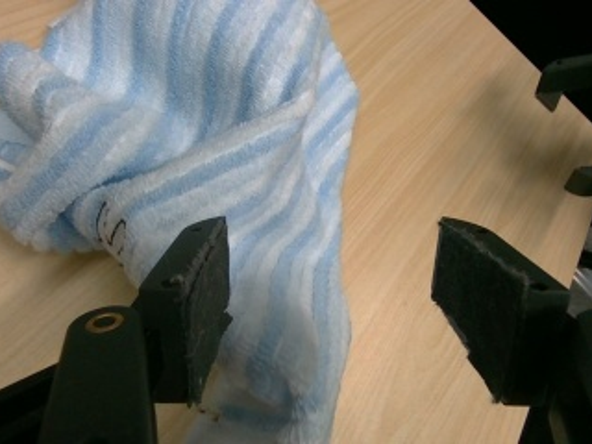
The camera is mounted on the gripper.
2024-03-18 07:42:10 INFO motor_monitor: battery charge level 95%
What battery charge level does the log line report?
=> The log line reports a battery charge level of 95%.
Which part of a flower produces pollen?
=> The anther
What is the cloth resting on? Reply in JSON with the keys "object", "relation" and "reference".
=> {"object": "striped towel", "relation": "on", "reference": "table"}
Which is nearer to us in this shot, the spot at pixel (26, 313) or the table at (452, 139)?
=> the spot at pixel (26, 313)
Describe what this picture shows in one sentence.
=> A crumpled striped towel lies on a wooden-looking surface, with the dark jaws of a gripper reaching in from the lower part of the view.
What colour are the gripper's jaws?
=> The gripper's jaws are black.
I'd like to know the distance between the spot at pixel (300, 293) and the towel at (184, 158). In mm, please.
=> roughly 65 mm
